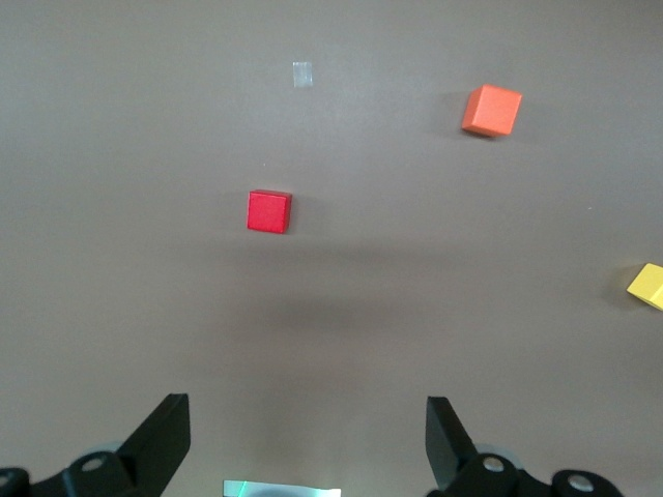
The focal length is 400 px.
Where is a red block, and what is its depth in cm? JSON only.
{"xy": [267, 216], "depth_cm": 51.8}
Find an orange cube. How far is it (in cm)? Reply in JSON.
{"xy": [491, 111], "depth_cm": 48.6}
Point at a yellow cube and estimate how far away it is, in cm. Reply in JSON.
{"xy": [645, 287], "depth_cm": 55.9}
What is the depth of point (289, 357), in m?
0.618
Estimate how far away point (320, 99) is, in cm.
52.9
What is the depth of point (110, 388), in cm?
63.5
